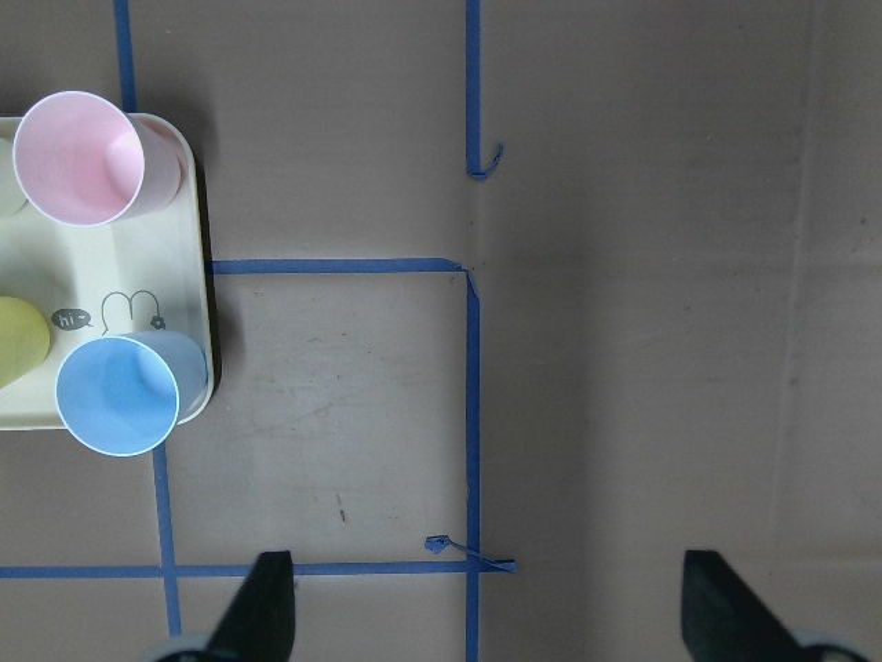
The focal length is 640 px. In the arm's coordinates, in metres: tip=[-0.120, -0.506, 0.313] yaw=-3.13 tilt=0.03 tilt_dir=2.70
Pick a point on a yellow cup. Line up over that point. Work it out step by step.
Yellow cup: pixel (22, 323)
Where the gripper would land: (454, 357)
Offset right in the picture ≈ -0.299 m
Offset up in the picture ≈ 0.035 m
Picture right, in the arm's axes = (cos(yaw), sin(yaw)) = (cos(-3.13), sin(-3.13)) = (-1.000, -0.012)
Picture up, in the arm's axes = (-sin(yaw), cos(yaw)) = (0.012, -1.000)
Move = offset right × picture right + offset up × picture up = -0.299 × (-1.000, -0.012) + 0.035 × (0.012, -1.000) = (0.299, -0.031) m
New position = tip + move = (-0.120, -0.506) + (0.299, -0.031) = (0.179, -0.537) m
Length of the move = √(0.299² + (-0.031)²) = 0.301 m
Lined up before the move (within 0.02 m)? 0.301 ≥ 0.02, so no
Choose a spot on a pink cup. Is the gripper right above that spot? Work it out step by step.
Pink cup: pixel (93, 166)
Where the gripper would land: (454, 357)
Offset right in the picture ≈ -0.246 m
Offset up in the picture ≈ 0.142 m
Picture right, in the arm's axes = (cos(yaw), sin(yaw)) = (cos(-3.13), sin(-3.13)) = (-1.000, -0.012)
Picture up, in the arm's axes = (-sin(yaw), cos(yaw)) = (0.012, -1.000)
Move = offset right × picture right + offset up × picture up = -0.246 × (-1.000, -0.012) + 0.142 × (0.012, -1.000) = (0.248, -0.139) m
New position = tip + move = (-0.120, -0.506) + (0.248, -0.139) = (0.128, -0.645) m
Length of the move = √(0.248² + (-0.139)²) = 0.284 m
Lined up (within 0.02 m)? 0.284 ≥ 0.02, so no
